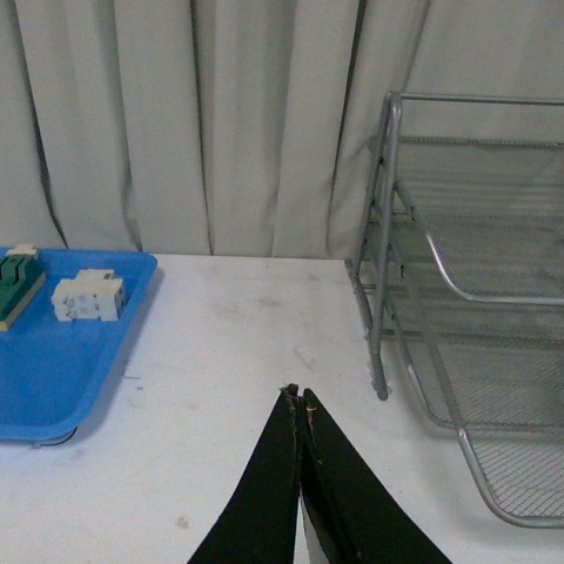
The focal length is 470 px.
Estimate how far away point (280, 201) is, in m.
0.640
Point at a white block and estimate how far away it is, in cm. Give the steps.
Position in the image: (86, 297)
Edge pixels: (53, 295), (125, 295)
Size in pixels = 125 - 53 = 72 px
Real size ≈ 8.3 cm
Distance from the camera = focal length × real size / size in pixels = 470 × 8.3 / 72 = 54.2 cm
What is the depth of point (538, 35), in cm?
51.6
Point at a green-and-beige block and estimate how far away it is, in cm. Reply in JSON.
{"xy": [5, 290], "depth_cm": 57.1}
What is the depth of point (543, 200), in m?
0.612
